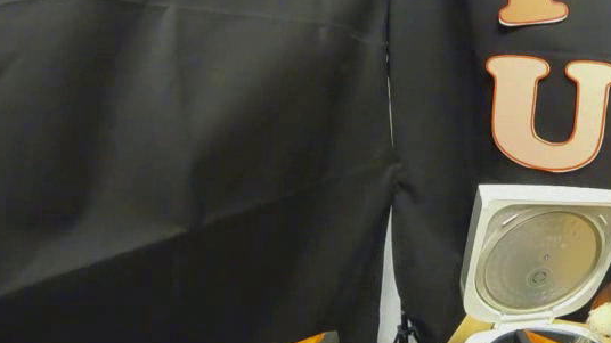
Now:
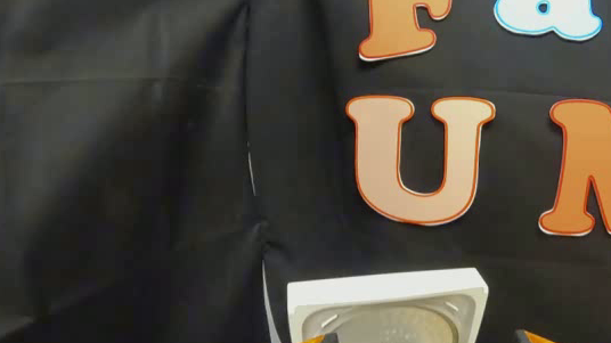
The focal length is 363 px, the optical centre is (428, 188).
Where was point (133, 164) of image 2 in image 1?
[297, 96]
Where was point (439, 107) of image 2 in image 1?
[572, 68]
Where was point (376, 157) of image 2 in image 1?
[512, 109]
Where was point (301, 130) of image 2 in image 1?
[443, 83]
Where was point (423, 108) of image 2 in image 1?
[557, 69]
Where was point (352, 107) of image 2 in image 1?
[492, 64]
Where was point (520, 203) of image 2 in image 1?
out of view
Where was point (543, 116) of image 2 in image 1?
out of view
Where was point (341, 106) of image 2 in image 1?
[480, 63]
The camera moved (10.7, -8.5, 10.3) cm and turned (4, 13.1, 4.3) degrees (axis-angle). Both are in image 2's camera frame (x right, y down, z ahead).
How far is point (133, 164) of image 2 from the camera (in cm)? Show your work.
Same point in image 1: (297, 96)
Lens distortion: too large to triangulate
Estimated depth ≈ 47.7 cm
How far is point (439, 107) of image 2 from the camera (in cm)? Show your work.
Same point in image 1: (572, 68)
Lens distortion: too large to triangulate
Estimated depth ≈ 70.6 cm
